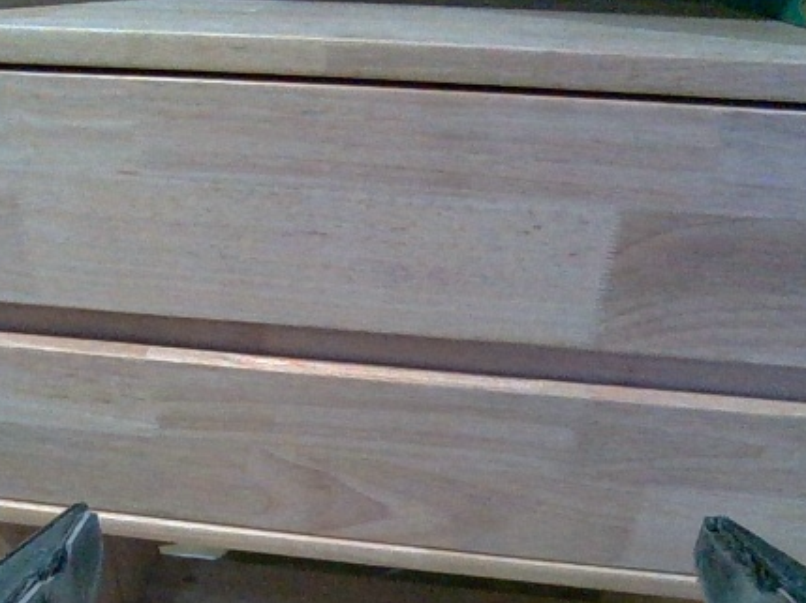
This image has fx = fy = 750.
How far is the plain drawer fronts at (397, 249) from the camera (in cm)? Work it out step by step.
Real size ≈ 12.5 cm
Endpoints: (393, 335), (406, 91)
Size in pixels = √((406 - 393)² + (335 - 91)²) = 244 px
Distance = focal length · real size / size in pixels = 750 · 12.5 / 244 = 38.4 cm
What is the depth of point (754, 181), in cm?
33.9
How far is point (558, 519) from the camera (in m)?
0.458
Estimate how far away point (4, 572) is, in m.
0.083
